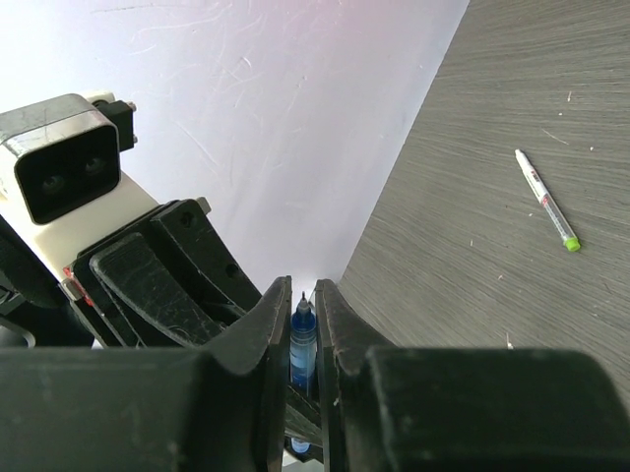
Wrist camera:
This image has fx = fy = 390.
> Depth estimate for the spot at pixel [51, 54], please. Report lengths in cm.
Approximately 48.0cm
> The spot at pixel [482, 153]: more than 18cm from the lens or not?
Yes
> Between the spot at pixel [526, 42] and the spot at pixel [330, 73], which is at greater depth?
The spot at pixel [330, 73]
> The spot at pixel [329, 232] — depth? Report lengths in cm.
Approximately 68.1cm
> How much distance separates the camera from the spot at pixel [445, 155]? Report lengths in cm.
Approximately 50.1cm
